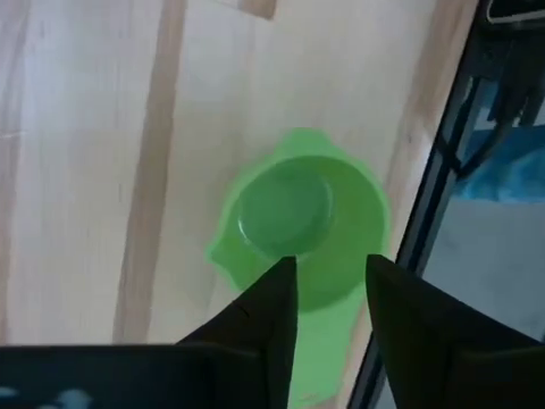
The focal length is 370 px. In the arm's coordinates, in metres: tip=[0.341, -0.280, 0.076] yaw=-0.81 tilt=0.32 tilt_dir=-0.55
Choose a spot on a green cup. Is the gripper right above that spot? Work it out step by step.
Green cup: pixel (300, 222)
Spot straight below the gripper: (270, 208)
Offset right in the picture ≈ 0.015 m
Offset up in the picture ≈ -0.009 m
Picture right, in the arm's axes = (cos(yaw), sin(yaw)) = (cos(-0.81), sin(-0.81)) = (0.689, -0.724)
Picture up, in the arm's axes = (-sin(yaw), cos(yaw)) = (0.724, 0.689)
Move = offset right × picture right + offset up × picture up = 0.015 × (0.689, -0.724) + (-0.009) × (0.724, 0.689) = (0.004, -0.017) m
Target = tip + move = (0.341, -0.280) + (0.004, -0.017) = (0.345, -0.297) m
Length of the move = √(0.004² + (-0.017)²) = 0.017 m
Lined up (within 0.02 m)? 0.017 < 0.02, so yes
